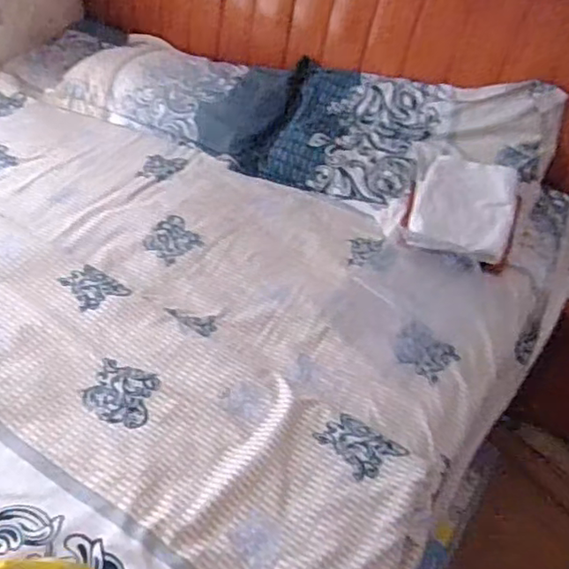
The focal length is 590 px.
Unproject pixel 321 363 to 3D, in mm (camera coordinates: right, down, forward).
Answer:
(69, 164, 1195)

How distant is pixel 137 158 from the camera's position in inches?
66.05

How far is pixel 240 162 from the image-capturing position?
5.599 feet

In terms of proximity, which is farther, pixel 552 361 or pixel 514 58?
pixel 552 361

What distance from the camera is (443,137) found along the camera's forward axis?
169.8cm

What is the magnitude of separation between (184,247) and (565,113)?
1.021m

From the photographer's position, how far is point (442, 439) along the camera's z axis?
3.622 feet

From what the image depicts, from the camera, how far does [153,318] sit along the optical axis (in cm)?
115.0

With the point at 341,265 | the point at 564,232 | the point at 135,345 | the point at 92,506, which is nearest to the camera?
the point at 92,506

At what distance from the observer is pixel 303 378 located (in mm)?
1151

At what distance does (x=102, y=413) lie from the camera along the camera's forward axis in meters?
0.966

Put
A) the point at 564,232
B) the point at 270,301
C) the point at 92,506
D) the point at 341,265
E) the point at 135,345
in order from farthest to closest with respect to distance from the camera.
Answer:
the point at 564,232 → the point at 341,265 → the point at 270,301 → the point at 135,345 → the point at 92,506

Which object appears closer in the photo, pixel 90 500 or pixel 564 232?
pixel 90 500

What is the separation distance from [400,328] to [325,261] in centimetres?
27.1

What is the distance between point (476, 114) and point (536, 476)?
45.03 inches

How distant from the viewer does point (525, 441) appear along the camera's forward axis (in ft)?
6.375

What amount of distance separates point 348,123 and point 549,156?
0.547m

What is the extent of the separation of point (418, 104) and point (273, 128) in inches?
16.49

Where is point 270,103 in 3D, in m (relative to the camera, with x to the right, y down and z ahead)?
(-0.053, -0.535, 1.782)

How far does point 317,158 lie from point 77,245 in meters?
0.725

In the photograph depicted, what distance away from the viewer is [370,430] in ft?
3.355

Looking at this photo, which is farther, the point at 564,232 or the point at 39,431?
the point at 564,232

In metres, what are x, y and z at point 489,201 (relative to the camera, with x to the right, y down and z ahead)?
(0.487, -0.197, 1.493)
